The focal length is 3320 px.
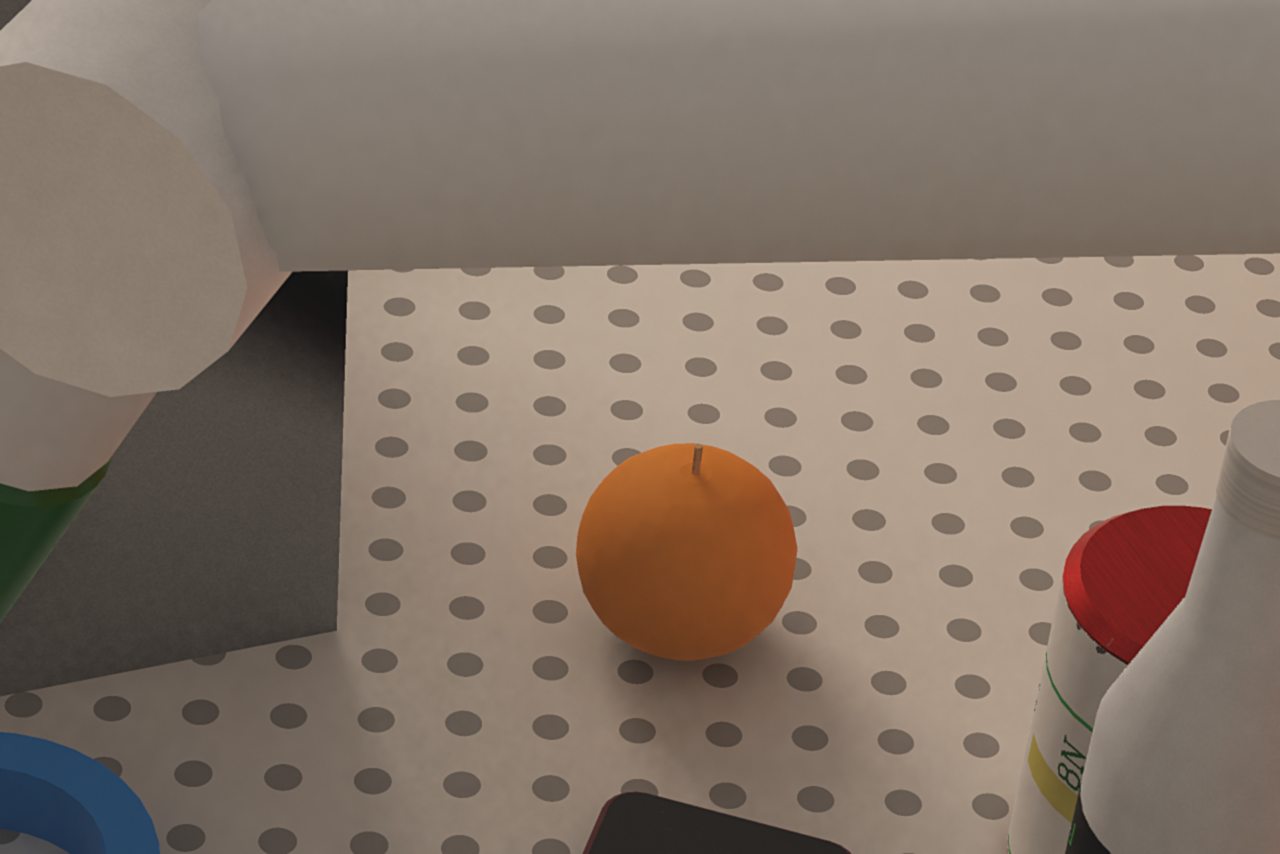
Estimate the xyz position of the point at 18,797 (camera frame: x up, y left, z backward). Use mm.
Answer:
(-104, 174, -929)

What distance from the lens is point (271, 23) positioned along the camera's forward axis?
557 mm

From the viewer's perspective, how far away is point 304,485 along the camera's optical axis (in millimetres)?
974

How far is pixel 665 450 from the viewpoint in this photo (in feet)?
3.29

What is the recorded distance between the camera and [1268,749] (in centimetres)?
77.5

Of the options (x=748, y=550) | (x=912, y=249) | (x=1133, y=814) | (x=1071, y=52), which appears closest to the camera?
(x=1071, y=52)

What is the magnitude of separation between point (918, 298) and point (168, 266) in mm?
640

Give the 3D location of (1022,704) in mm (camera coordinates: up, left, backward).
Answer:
(-85, -117, -1014)

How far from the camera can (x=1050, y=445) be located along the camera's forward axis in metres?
1.12

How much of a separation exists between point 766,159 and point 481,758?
494 millimetres

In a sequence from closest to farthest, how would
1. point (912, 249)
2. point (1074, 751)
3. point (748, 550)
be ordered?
1. point (912, 249)
2. point (1074, 751)
3. point (748, 550)

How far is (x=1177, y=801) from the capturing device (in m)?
0.78

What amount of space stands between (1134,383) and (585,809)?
0.29 metres

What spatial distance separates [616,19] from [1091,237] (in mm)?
84

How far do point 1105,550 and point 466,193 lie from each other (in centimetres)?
40.3

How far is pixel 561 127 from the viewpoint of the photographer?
52.2cm

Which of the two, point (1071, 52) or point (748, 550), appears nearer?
point (1071, 52)

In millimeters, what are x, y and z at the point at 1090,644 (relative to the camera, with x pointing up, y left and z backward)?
(-58, -120, -881)

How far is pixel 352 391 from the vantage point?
110.9cm

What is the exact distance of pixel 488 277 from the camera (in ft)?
3.83

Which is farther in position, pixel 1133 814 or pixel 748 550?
pixel 748 550

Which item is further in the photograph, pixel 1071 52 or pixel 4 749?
pixel 4 749

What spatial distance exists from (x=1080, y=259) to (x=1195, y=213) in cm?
73.0
